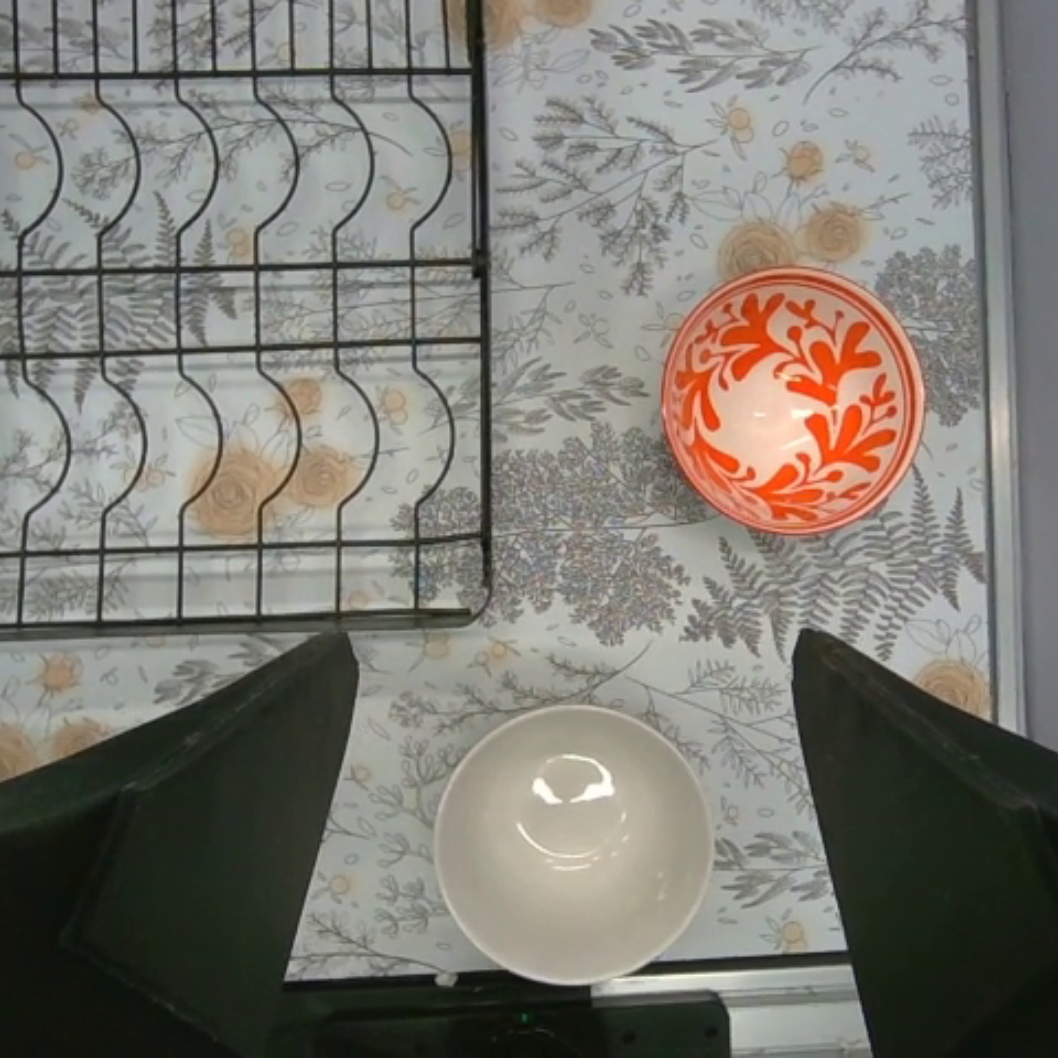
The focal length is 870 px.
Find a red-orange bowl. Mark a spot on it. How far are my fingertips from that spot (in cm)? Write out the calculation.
Where the fingertips would meet: at (572, 650), depth ~ 14.9 cm
Red-orange bowl: at (794, 397), depth ~ 41.3 cm
Forward = object depth - fingertip depth = 41.3 - 14.9 = 26.4 cm
Right of the fingertips ~ 10.4 cm
Down from the fingertips ~ -8.6 cm
Total distance = sqrt(forward**2 + right**2 + down**2) = sqrt(26.4**2 + 10.4**2 + (-8.6)**2) = 29.6 cm
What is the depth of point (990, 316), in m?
0.44
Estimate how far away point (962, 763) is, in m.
0.09
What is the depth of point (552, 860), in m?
0.41
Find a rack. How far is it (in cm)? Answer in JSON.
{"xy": [186, 309], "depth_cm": 41.3}
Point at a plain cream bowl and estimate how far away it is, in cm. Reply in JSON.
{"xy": [574, 843], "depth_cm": 41.2}
